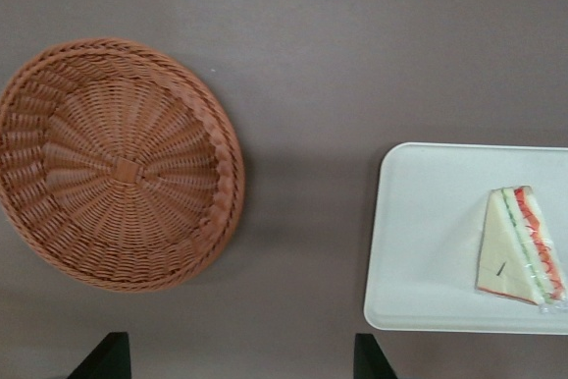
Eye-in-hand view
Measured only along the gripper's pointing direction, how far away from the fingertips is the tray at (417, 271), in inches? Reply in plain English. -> The forward offset of the tray at (417, 271) from the gripper's fingertips along the gripper's pointing direction is 14 inches.
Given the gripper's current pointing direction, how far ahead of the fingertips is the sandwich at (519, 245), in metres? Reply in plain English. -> Along the tool axis, the sandwich at (519, 245) sits beyond the tool tip by 0.28 metres.
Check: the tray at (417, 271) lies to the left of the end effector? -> Nope.
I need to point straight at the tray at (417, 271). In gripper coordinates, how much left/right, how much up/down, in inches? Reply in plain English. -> To line the gripper up with the tray at (417, 271) in its own frame, it should move 8 inches to the right and 3 inches down.
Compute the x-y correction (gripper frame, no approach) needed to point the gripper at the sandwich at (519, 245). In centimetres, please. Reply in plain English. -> The alignment correction needed for the sandwich at (519, 245) in the gripper's own frame is 30 centimetres to the right and 3 centimetres down.
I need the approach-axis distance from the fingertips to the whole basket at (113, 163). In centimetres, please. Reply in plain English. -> The along-axis distance from the fingertips to the whole basket at (113, 163) works out to 32 centimetres.
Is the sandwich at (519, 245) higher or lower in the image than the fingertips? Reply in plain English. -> The sandwich at (519, 245) is higher in the image.
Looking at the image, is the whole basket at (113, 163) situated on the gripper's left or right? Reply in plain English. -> The whole basket at (113, 163) lies to the gripper's left.
